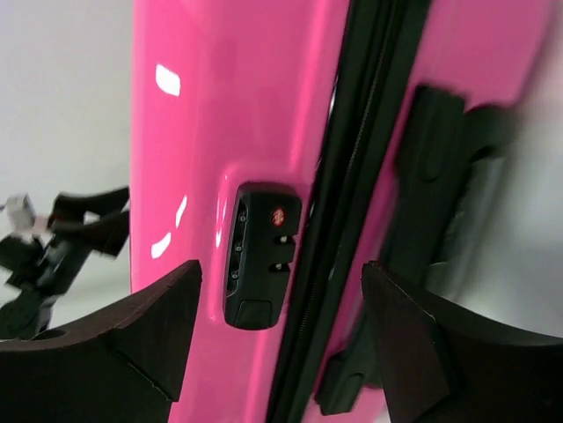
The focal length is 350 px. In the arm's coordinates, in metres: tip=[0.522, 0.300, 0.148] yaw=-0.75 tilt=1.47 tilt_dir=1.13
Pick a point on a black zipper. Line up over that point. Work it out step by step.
Black zipper: at (362, 101)
Spot straight below the gripper: (536, 284)
Offset right in the image ≈ 0.031 m, after correcting for the viewing angle (in raw pixels, the point is left of the landing spot)
Offset up in the image ≈ 0.071 m
Image right, in the arm's axes = (cos(yaw), sin(yaw)) = (cos(-0.75), sin(-0.75)) = (0.732, -0.682)
Image up, in the arm's axes = (-sin(yaw), cos(yaw)) = (0.682, 0.732)
Move = offset right · image right + offset up · image up = 0.031 · (0.732, -0.682) + 0.071 · (0.682, 0.732) = (0.071, 0.031) m
Target = tip + move = (0.522, 0.300) + (0.071, 0.031) = (0.593, 0.331) m
Length of the move = √(0.071² + 0.031²) = 0.077 m
Already lined up (within 0.02 m)? 0.077 ≥ 0.02, so no
